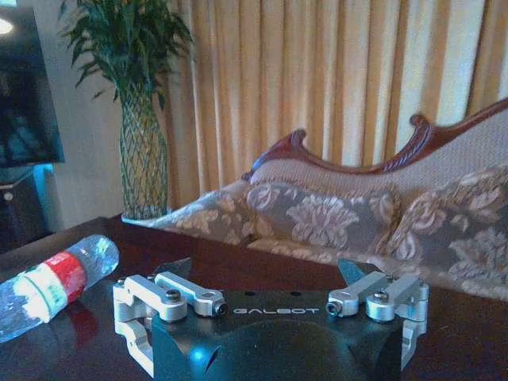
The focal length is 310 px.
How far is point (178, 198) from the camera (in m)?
2.871
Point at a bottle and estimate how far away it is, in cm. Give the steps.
Location: (32, 297)
Edge pixels: (41, 263), (64, 306)
Span in the image = sqrt((64 - 41)**2 + (306 - 263)**2) = 49 px
Real span ~ 6.1 cm
Depth = focal length * real span / span in the image = 310 * 6.1 / 49 = 38.6 cm
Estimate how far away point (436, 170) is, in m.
1.370
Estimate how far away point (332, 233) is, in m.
1.375
